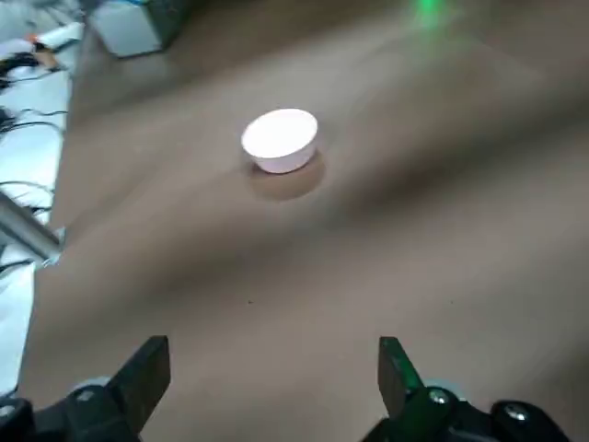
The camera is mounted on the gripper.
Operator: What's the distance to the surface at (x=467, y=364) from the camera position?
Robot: around 343 mm
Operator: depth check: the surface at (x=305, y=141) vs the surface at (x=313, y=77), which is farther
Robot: the surface at (x=313, y=77)
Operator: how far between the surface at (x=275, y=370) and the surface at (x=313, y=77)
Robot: around 574 mm
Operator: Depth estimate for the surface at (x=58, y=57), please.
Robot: around 1134 mm
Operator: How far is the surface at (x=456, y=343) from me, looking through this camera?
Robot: around 356 mm
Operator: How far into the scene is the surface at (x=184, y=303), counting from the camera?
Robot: around 455 mm
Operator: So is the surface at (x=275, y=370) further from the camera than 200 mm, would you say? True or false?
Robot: true
